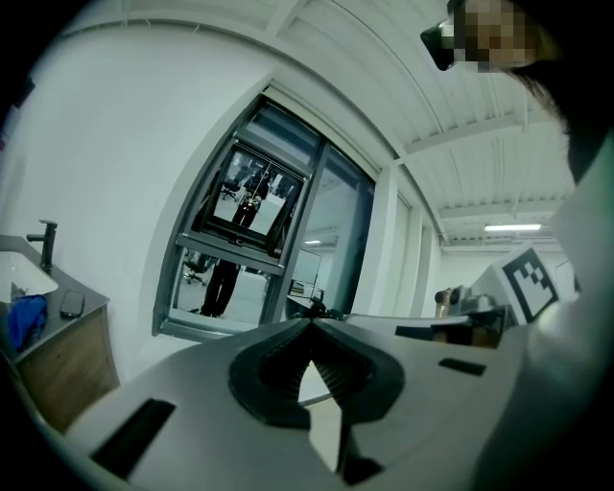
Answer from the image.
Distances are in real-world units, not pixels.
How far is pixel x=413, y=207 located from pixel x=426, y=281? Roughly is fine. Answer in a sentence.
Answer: It comes to 5 feet.
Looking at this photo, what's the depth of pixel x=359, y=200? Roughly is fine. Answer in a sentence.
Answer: I'd estimate 6 feet.
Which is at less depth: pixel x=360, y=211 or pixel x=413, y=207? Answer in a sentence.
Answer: It looks like pixel x=360, y=211 is nearer.
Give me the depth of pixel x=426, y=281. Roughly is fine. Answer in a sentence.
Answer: It's roughly 7 feet from the lens.
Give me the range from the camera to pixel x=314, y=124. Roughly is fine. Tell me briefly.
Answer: Estimated at 4 feet.
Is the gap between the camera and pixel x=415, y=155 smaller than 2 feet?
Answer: No
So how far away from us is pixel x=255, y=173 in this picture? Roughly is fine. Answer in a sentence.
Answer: It's 3 feet away.
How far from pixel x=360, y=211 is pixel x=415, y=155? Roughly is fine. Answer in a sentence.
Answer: I'd say 3 feet.
